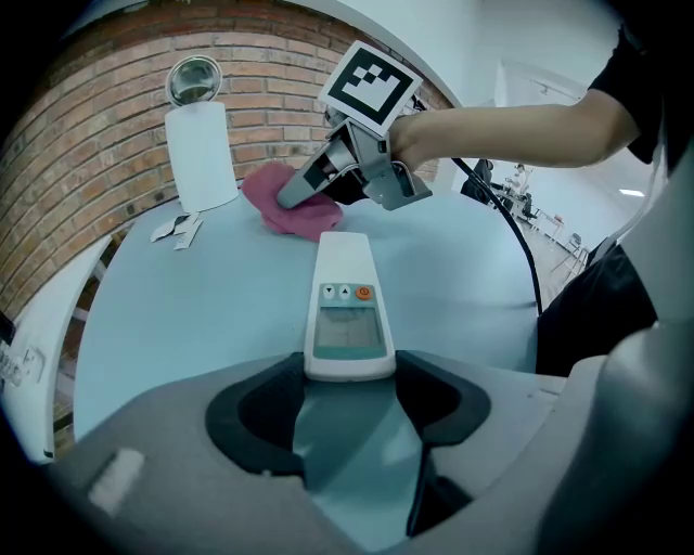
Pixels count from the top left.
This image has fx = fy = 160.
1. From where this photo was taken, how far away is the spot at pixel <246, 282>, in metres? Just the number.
0.145
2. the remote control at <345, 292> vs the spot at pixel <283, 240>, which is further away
spot at pixel <283, 240>
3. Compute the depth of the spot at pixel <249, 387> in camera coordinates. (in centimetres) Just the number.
4.7
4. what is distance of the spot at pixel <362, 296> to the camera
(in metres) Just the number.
0.115
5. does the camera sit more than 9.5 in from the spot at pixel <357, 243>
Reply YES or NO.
NO
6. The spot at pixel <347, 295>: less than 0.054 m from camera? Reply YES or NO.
NO
